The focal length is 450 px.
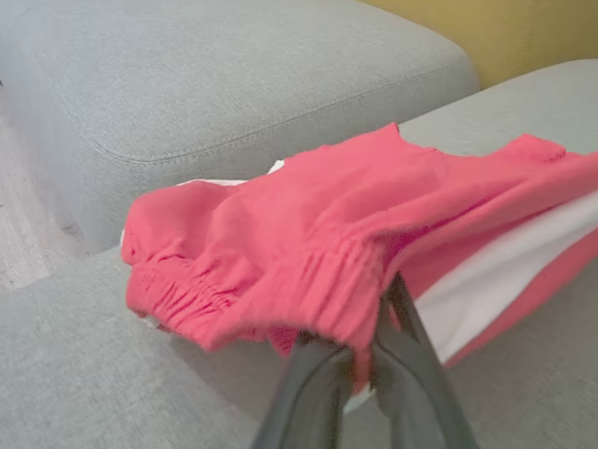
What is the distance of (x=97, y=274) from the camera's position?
0.279 meters

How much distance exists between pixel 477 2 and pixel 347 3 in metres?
0.227

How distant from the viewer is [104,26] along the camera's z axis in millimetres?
678

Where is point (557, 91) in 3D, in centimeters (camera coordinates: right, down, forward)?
(27.1, -14.1, 44.4)

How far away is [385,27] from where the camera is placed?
26.67 inches

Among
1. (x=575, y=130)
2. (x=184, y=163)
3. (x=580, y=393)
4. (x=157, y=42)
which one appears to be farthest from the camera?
(x=157, y=42)

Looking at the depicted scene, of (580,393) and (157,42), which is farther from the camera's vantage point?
(157,42)

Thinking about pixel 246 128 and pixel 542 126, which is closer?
pixel 542 126

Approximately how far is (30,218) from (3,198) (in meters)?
0.112

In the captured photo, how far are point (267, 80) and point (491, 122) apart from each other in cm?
26.6

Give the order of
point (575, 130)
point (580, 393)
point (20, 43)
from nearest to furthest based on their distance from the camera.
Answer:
point (580, 393) → point (575, 130) → point (20, 43)

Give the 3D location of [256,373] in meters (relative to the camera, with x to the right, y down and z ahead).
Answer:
(-0.019, 0.070, 0.212)

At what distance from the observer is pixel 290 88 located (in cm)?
53.5

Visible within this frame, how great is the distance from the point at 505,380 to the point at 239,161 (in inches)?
14.09

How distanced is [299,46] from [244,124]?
17.5 centimetres

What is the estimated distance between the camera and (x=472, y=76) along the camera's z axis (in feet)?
2.200

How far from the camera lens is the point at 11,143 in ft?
3.878

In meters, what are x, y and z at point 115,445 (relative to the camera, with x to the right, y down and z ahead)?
(-0.075, 0.092, 0.193)

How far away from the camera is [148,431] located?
196 millimetres

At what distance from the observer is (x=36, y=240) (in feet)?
2.941

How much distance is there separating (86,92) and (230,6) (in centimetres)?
27.0

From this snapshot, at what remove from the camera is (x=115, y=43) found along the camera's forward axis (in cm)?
62.9

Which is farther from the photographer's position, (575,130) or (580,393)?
(575,130)
